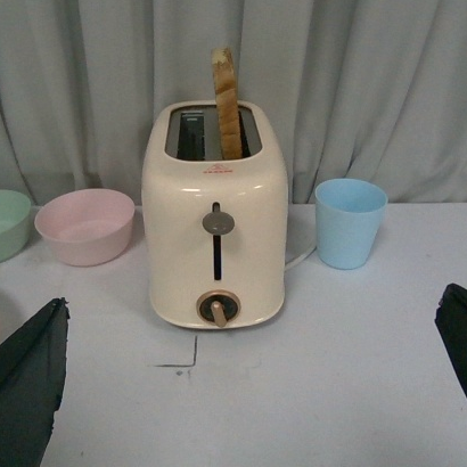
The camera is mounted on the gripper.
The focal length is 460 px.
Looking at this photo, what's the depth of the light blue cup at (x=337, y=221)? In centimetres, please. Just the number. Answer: 48
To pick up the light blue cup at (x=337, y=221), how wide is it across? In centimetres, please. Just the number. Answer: 6
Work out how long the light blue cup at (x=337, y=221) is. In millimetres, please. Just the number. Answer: 101
